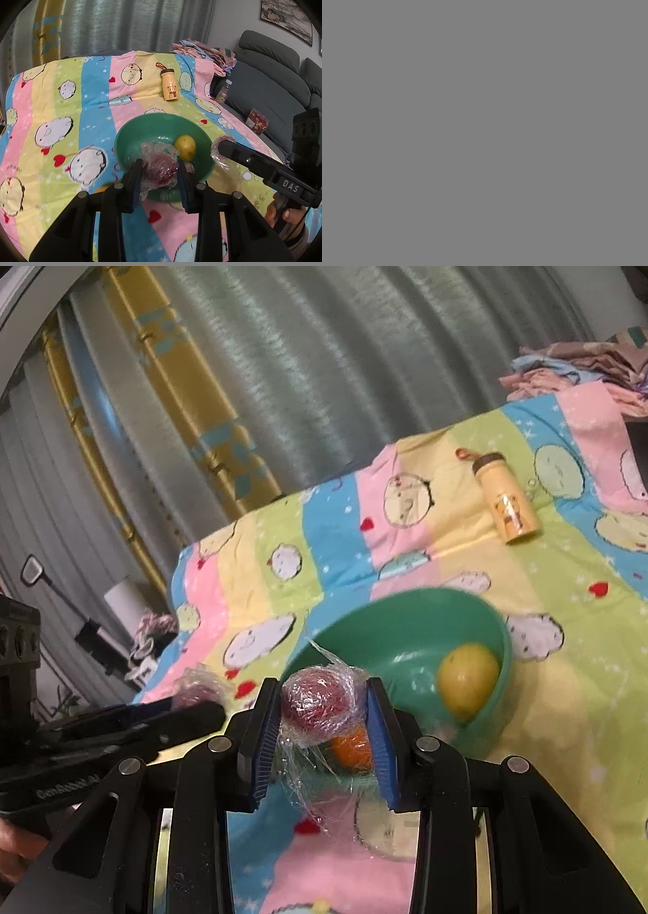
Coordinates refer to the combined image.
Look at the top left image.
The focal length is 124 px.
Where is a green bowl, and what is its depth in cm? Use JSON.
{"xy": [129, 141], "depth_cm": 27.8}
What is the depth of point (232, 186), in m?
0.255
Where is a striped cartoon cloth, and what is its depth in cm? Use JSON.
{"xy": [60, 121], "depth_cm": 33.6}
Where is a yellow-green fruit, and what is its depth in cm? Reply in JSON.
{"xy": [185, 147], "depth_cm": 28.2}
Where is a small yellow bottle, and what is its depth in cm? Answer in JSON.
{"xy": [170, 85], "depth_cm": 50.0}
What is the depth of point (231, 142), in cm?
12.2
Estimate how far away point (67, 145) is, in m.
0.275
